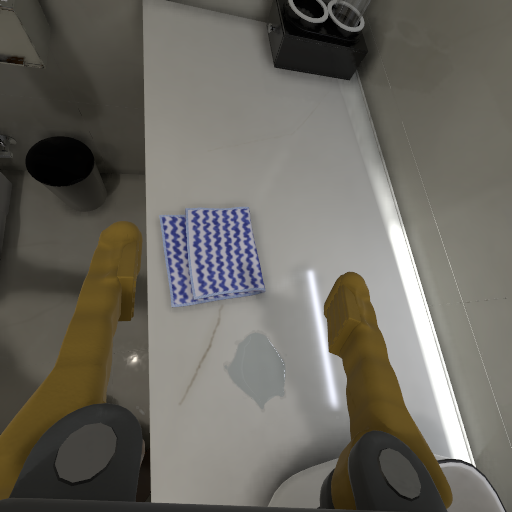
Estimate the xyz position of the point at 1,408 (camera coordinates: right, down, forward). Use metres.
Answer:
(-0.894, 0.536, 0.886)

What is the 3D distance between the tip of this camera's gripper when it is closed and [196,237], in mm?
340

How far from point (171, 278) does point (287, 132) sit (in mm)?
432

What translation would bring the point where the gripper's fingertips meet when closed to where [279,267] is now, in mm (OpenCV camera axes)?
(54, 15, 359)

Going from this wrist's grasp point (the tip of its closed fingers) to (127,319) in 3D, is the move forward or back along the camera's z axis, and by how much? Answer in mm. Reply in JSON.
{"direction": "back", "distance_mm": 37}

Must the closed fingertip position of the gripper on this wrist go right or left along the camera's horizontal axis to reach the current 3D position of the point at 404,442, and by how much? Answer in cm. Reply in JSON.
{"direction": "right", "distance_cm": 4.6}

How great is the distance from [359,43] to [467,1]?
0.771ft

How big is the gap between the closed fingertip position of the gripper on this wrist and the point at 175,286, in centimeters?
32.3

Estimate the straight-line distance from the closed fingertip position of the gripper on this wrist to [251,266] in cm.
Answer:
33.1

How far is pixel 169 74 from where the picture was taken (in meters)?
0.56

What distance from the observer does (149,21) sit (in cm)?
58.5

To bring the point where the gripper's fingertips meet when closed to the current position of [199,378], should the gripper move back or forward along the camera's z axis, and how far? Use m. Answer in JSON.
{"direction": "forward", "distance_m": 0.268}

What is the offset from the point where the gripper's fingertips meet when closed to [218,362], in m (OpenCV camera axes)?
(-0.055, 0.169, 0.282)

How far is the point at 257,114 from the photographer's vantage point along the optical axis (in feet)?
1.94

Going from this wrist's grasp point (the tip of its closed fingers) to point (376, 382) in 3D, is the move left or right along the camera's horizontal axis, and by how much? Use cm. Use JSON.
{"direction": "right", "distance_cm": 4.6}

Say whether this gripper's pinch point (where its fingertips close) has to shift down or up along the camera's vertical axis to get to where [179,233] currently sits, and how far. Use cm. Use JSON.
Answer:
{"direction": "up", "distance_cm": 4.9}

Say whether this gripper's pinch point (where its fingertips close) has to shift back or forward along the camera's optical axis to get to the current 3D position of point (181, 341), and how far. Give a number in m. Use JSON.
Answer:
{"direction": "forward", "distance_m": 0.277}

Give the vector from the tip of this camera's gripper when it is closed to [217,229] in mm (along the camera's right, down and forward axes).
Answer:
(-65, -57, 338)

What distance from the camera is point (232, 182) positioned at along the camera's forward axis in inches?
20.52

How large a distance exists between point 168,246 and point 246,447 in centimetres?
34.9
